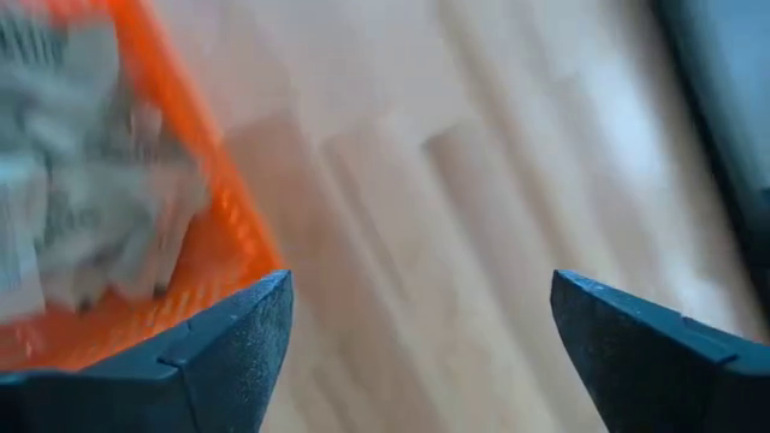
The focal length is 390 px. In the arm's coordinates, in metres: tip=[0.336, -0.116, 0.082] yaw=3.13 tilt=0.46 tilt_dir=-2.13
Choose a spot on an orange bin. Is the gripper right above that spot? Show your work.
Orange bin: at (63, 340)
Going straight down, the gripper lands at: (365, 259)
Offset right in the image ~ -0.130 m
Offset up in the image ~ -0.032 m
Image right, in the arm's axes = (cos(yaw), sin(yaw)) = (cos(3.13), sin(3.13)) = (-1.000, 0.012)
Image up, in the arm's axes = (-sin(yaw), cos(yaw)) = (-0.012, -1.000)
Move = offset right * image right + offset up * image up = -0.130 * (-1.000, 0.012) + (-0.032) * (-0.012, -1.000) = (0.130, 0.030) m
New position = tip + move = (0.336, -0.116) + (0.130, 0.030) = (0.466, -0.086) m
Distance to move = sqrt(0.130**2 + 0.030**2) = 0.133 m
Lined up (within 0.02 m)? 0.133 >= 0.02, so no
